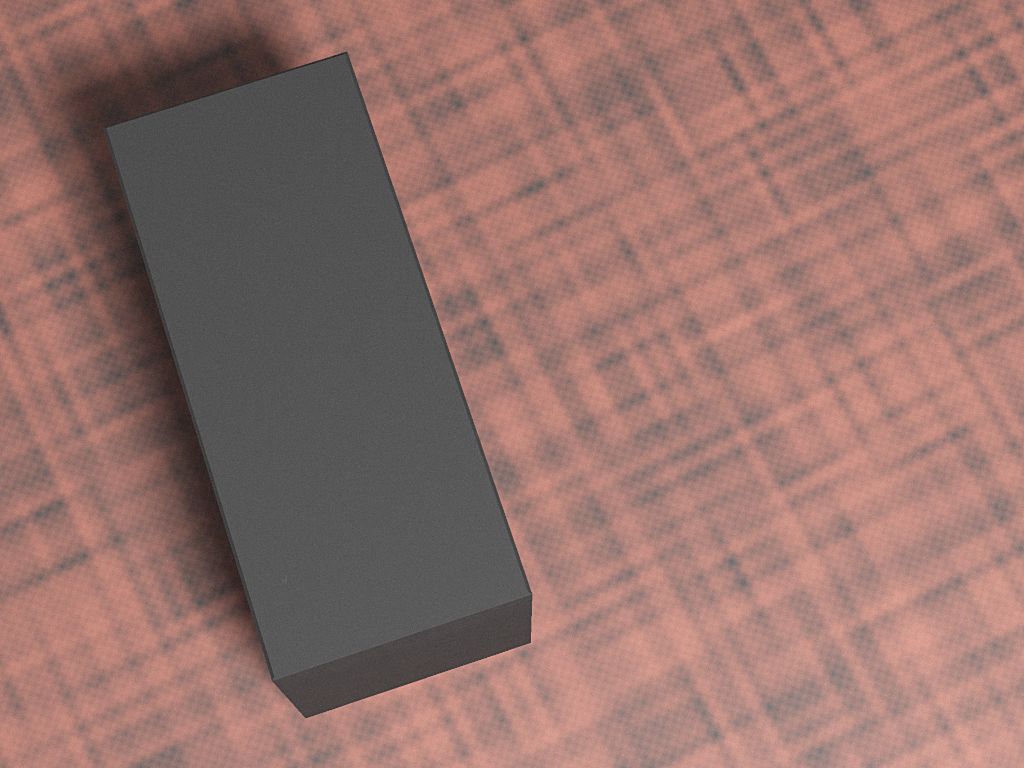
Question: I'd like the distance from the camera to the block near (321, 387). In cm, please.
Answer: Around 33.4 centimeters

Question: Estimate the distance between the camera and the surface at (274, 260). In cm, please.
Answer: Around 33.9 centimeters

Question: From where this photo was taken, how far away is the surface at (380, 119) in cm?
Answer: Around 40.3 centimeters

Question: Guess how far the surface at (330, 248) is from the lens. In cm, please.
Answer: Around 34.0 centimeters

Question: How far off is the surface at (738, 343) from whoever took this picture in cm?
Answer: Around 39.1 centimeters

